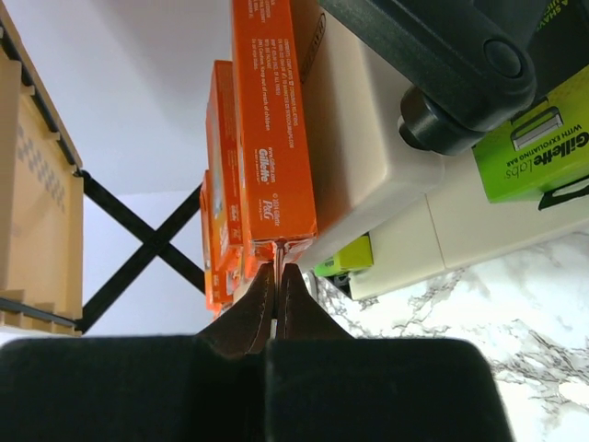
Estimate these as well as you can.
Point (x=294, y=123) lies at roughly 0.125 metres from the camera.
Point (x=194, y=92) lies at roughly 0.548 metres from the camera.
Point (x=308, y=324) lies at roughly 0.084 metres from the camera.
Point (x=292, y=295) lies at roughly 0.105 metres from the camera.
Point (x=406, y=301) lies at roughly 0.495 metres from the camera.
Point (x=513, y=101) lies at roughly 0.089 metres from the camera.
